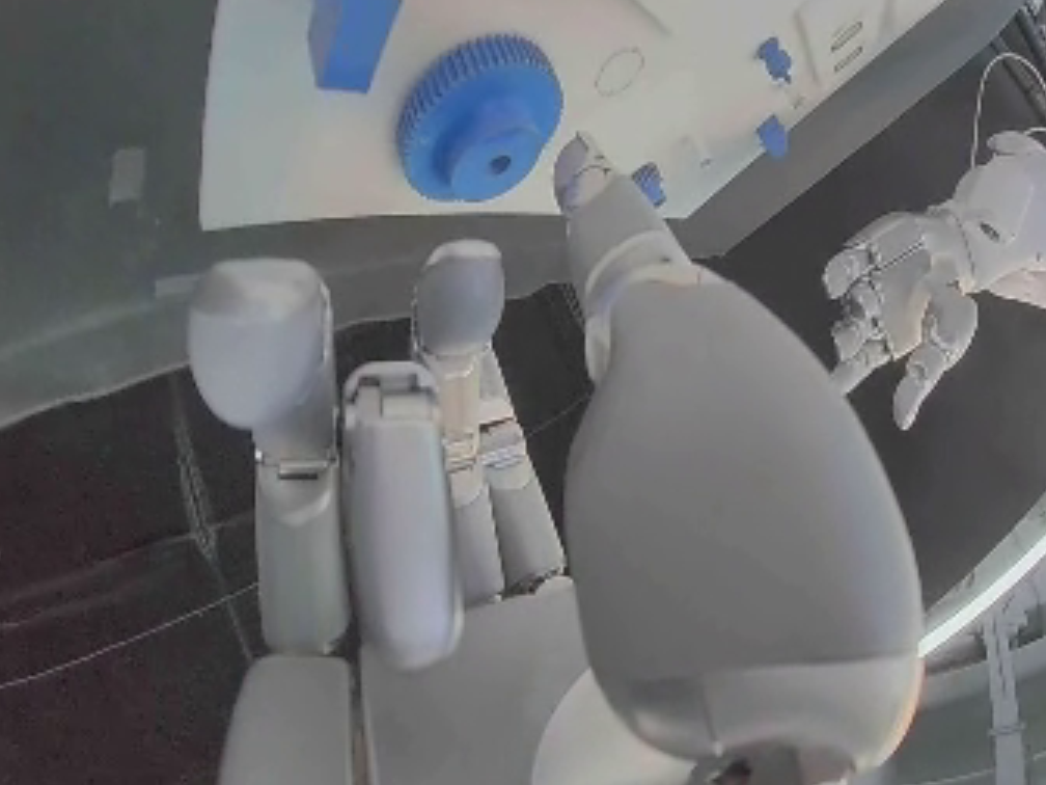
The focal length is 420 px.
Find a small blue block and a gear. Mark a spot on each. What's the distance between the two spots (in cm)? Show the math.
Small blue block: at (353, 4), depth ≈ 6.1 cm
Gear: at (480, 113), depth ≈ 12.0 cm
Gap in the image plane ≈ 1.3 cm
Depth gap = 12.0 - 6.1 = 5.9 cm
Total distance = √(gap in the image plane² + depth gap²) = √(1.3² + 5.9²) = 6.0 cm
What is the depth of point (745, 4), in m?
0.156
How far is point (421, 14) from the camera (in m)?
0.096
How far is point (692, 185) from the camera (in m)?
0.338
